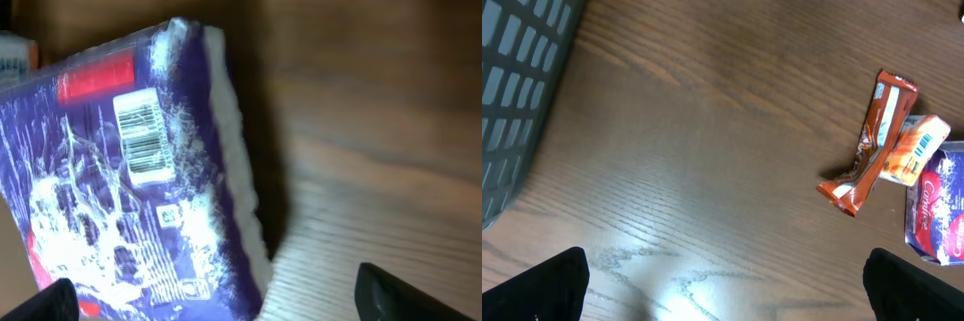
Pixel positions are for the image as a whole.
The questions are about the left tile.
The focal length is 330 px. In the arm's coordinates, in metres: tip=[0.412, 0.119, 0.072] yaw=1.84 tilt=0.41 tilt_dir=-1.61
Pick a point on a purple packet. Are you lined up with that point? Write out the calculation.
Purple packet: pixel (129, 181)
Spot straight below the gripper: (246, 237)
Error right in the picture ~ -0.043 m
Error up in the picture ~ 0.023 m
Picture right, in the arm's axes = (cos(yaw), sin(yaw)) = (cos(1.84), sin(1.84)) = (-0.266, 0.964)
Picture up, in the arm's axes = (-sin(yaw), cos(yaw)) = (-0.964, -0.266)
Move = error right * picture right + error up * picture up = -0.043 * (-0.266, 0.964) + 0.023 * (-0.964, -0.266) = (-0.011, -0.048) m
Target = tip + move = (0.412, 0.119) + (-0.011, -0.048) = (0.401, 0.071) m
Length of the move = sqrt((-0.011)**2 + (-0.048)**2) = 0.049 m
Lined up (within 0.02 m)? 0.049 >= 0.02, so no
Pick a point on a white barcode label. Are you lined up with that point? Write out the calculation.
White barcode label: pixel (142, 135)
Spot straight below the gripper: (246, 237)
Error right in the picture ~ -0.036 m
Error up in the picture ~ 0.041 m
Picture right, in the arm's axes = (cos(yaw), sin(yaw)) = (cos(1.84), sin(1.84)) = (-0.266, 0.964)
Picture up, in the arm's axes = (-sin(yaw), cos(yaw)) = (-0.964, -0.266)
Move = error right * picture right + error up * picture up = -0.036 * (-0.266, 0.964) + 0.041 * (-0.964, -0.266) = (-0.030, -0.046) m
Target = tip + move = (0.412, 0.119) + (-0.030, -0.046) = (0.382, 0.073) m
Length of the move = sqrt((-0.030)**2 + (-0.046)**2) = 0.055 m
Lined up (within 0.02 m)? 0.055 >= 0.02, so no
